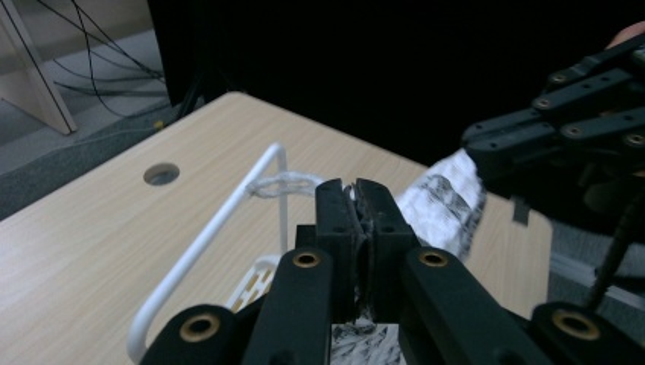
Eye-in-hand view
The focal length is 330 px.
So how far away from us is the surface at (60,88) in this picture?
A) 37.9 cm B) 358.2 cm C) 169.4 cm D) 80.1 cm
C
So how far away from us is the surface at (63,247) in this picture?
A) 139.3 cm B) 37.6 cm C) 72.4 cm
B
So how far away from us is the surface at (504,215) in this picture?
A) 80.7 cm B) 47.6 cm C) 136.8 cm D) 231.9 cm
B
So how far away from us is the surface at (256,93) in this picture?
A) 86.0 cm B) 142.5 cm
B
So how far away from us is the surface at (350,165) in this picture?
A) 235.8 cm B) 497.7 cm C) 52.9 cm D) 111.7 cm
C
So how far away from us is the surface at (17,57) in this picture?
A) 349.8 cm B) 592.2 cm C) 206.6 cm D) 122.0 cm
D
